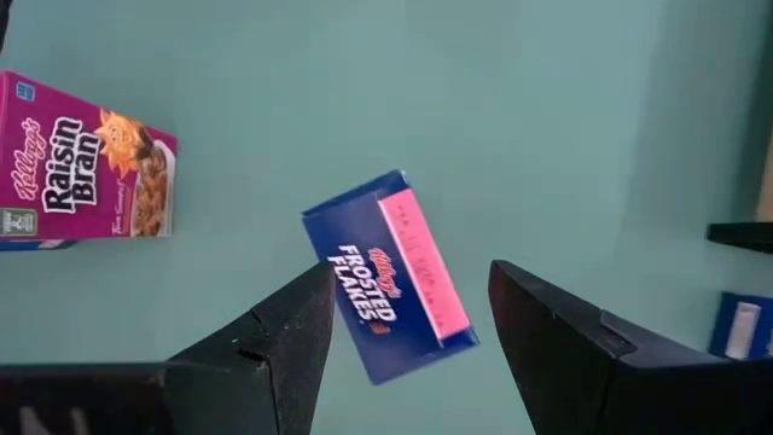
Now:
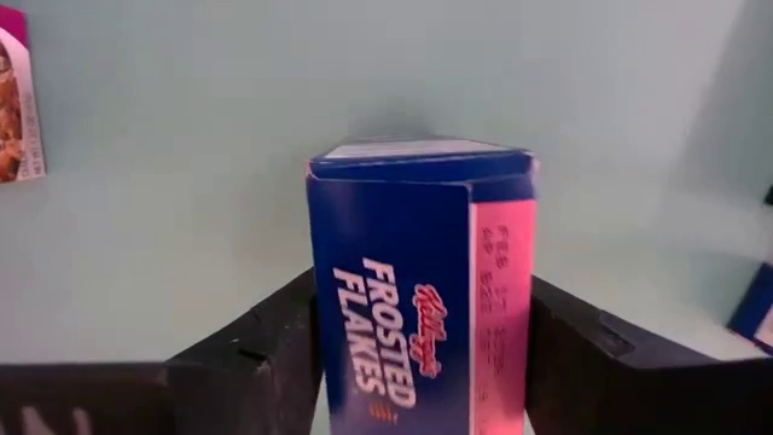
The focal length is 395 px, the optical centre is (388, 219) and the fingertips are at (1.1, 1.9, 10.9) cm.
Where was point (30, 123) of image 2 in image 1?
[169, 202]
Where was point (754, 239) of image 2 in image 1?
[707, 271]
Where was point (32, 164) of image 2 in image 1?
[165, 227]
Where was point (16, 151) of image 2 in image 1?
[160, 218]
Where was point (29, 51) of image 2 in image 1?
[176, 159]
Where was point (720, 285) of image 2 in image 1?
[692, 312]
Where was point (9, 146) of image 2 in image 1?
[157, 214]
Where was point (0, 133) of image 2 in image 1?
[155, 205]
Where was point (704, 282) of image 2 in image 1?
[677, 309]
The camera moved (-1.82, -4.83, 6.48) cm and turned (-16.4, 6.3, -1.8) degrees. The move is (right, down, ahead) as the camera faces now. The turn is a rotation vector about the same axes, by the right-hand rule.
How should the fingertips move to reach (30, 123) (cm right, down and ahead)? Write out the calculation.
Match in image 1: (169, 202)
Lens distortion: small
Without the rotation = (169, 202) rotated by (16.4, -6.3, 1.8) degrees = (95, 69)
Parallax in x = 95 − 30 = 65 px
Pixels from centre = 95 − 388 = -293 px
Depth = (focal length × move right − pixels from centre × move ahead) ÷ parallax = (395 × (-1.82) − (-293) × 6.48) ÷ 65 = (-718.9 − (-1898.64)) ÷ 65 = 1179.74 ÷ 65 = 18.1 cm
Right of the camera ≈ -16.6 cm
Down from the camera ≈ -4.5 cm
From the fingertips = (right, down, depth) − fingertips = (-16.6, -4.5, 18.1) − (1.1, 1.9, 10.9) = (-17.7, -6.4, 7.2) cm
Between the fingers? no
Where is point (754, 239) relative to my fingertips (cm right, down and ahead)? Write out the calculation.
Match in image 1: (707, 271)
Lens distortion: small
Without the rotation = (707, 271) rotated by (16.4, -6.3, 1.8) degrees = (641, 166)
Parallax in x = 641 − 754 = -113 px
Pixels from centre = 641 − 388 = 253 px
Depth = (focal length × move right − pixels from centre × move ahead) ÷ parallax = (395 × (-1.82) − 253 × 6.48) ÷ (-113) = (-718.9 − 1639.44) ÷ (-113) = -2358.34 ÷ (-113) = 20.9 cm
Right of the camera ≈ 19.7 cm
Down from the camera ≈ 1.1 cm
From the fingertips = (right, down, depth) − fingertips = (19.7, 1.1, 20.9) − (1.1, 1.9, 10.9) = (18.6, -0.8, 10.0) cm
Between the fingers? no
